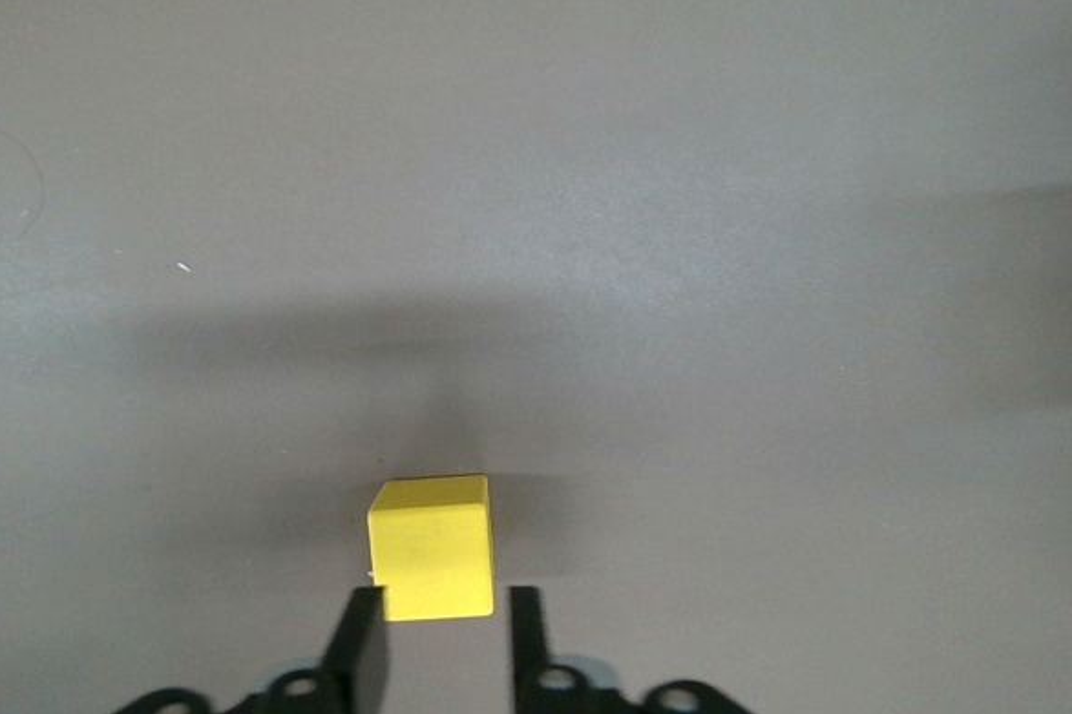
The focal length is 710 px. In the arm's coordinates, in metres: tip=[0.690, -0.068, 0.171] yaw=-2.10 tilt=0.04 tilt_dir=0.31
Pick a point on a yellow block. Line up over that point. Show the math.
Yellow block: pixel (428, 521)
Where the gripper would land: (477, 461)
Error right in the image: about -0.018 m
Error up in the image: about -0.015 m
Image right, in the arm's axes = (cos(yaw), sin(yaw)) = (cos(-2.10), sin(-2.10)) = (-0.505, -0.863)
Image up, in the arm's axes = (-sin(yaw), cos(yaw)) = (0.863, -0.505)
Move = error right * image right + error up * image up = -0.018 * (-0.505, -0.863) + (-0.015) * (0.863, -0.505) = (-0.004, 0.023) m
Goal = tip + move = (0.690, -0.068) + (-0.004, 0.023) = (0.686, -0.045) m
Distance to move = sqrt((-0.004)^2 + 0.023^2) = 0.023 m
Already lined up (within 0.02 m)? 0.023 >= 0.02, so no
